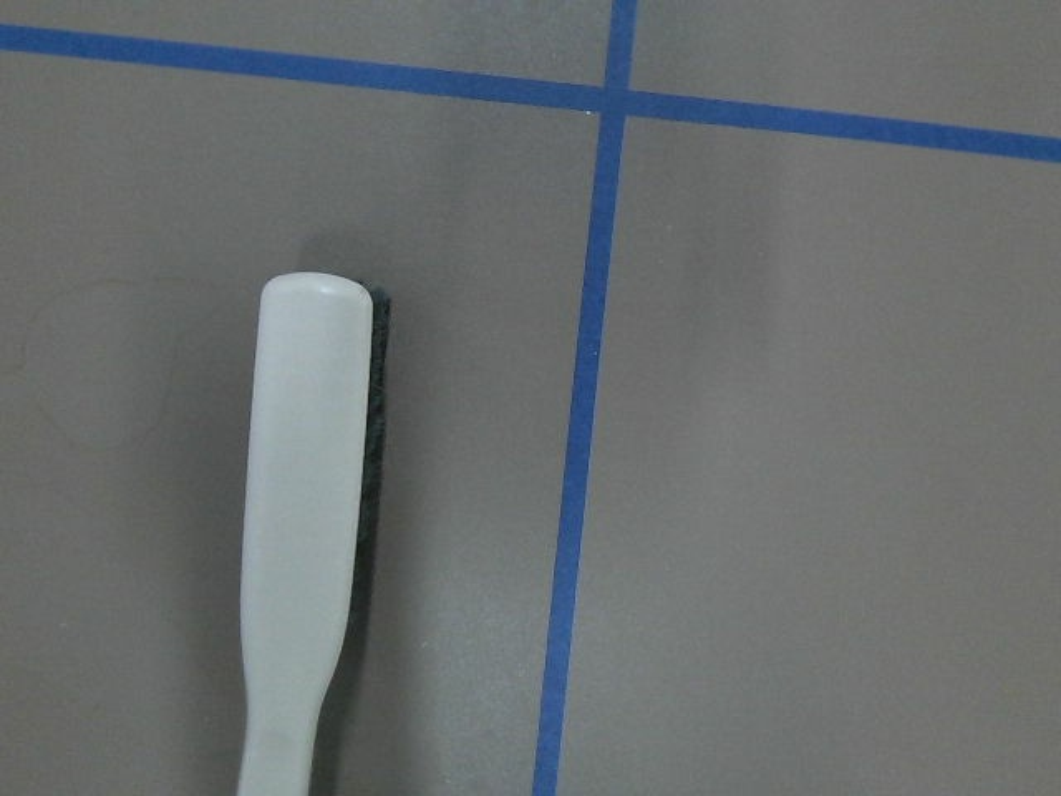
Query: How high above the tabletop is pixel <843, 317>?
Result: Pixel <843, 317> is 0.000m above the tabletop.
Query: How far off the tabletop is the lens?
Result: The camera is 0.317m above the tabletop.
